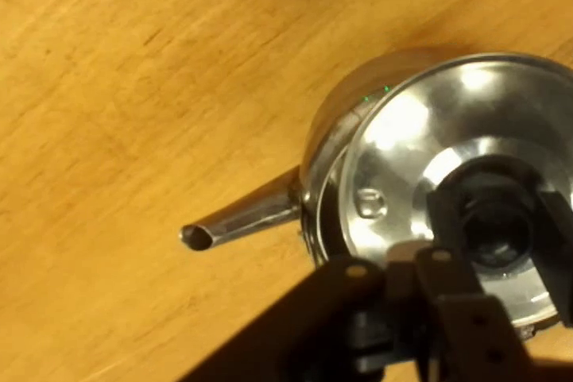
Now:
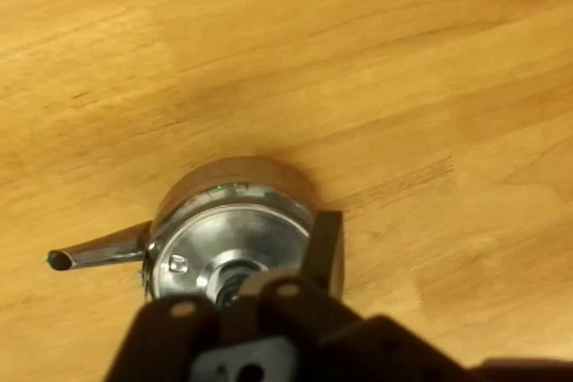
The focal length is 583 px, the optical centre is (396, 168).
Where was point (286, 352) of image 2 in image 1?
on the gripper
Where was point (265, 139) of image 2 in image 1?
[396, 20]
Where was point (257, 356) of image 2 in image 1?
on the gripper
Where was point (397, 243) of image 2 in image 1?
out of view
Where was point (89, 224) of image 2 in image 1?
[224, 198]
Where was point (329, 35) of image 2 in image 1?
out of view
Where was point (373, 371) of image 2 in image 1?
on the gripper
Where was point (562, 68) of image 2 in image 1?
out of view
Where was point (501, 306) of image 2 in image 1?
out of view
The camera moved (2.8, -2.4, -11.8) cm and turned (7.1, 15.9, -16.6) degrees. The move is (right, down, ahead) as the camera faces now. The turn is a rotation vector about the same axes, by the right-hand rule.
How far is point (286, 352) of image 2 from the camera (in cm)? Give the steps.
In image 1: it moves with the camera, so can't triangulate
Depth by eye: about 11.2 cm
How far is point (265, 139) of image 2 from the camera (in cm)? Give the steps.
In image 1: (396, 20)
Lens distortion: small
Without the rotation = (396, 20) rotated by (-7.1, -15.9, 16.6) degrees = (267, 74)
Disparity in y = 74 - 139 = -65 px
Pixels from centre = 74 - 168 = -94 px
Depth = (focal length * move down - pixels from centre * move ahead) / disparity = (583 * (-2.4) - (-94) * (-11.8)) / (-65) = (-1399.2 - 1109.2) / (-65) = -2508.4 / (-65) = 38.6 cm
